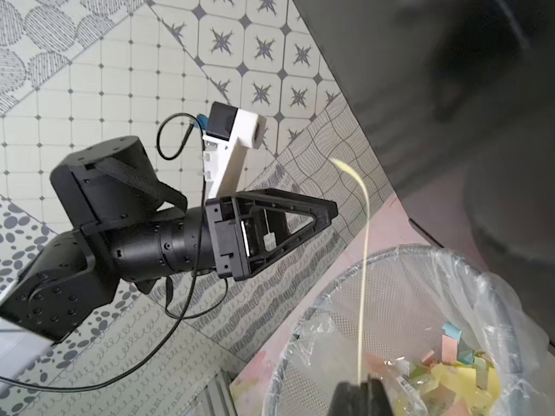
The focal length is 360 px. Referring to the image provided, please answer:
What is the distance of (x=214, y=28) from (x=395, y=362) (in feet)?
1.984

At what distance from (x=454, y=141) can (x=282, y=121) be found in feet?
1.951

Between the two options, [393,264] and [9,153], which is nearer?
[393,264]

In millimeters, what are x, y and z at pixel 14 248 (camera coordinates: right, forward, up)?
(-409, 694, -58)

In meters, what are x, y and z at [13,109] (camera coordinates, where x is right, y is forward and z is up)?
(-0.384, 0.638, 0.140)

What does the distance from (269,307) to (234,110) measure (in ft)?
2.037

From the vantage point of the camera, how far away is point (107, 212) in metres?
0.345

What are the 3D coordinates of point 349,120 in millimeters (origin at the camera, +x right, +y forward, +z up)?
(172, 829, 193)

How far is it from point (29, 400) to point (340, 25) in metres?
0.829

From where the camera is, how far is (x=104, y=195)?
0.339 meters

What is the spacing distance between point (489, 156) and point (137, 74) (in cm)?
63.1

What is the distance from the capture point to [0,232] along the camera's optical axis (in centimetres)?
68.2

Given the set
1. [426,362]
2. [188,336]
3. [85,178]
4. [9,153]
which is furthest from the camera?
[188,336]

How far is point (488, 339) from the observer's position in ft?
0.804

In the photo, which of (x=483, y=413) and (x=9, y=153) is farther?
(x=9, y=153)

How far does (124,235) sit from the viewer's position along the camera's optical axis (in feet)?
1.204

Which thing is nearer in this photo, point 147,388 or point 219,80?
point 219,80

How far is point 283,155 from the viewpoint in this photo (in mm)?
799

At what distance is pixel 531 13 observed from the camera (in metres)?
0.102

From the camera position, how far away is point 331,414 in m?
0.081

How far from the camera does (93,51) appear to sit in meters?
0.646

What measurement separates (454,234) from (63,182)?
346 mm

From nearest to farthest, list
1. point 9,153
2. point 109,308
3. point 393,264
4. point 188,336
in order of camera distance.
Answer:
point 393,264 → point 9,153 → point 109,308 → point 188,336
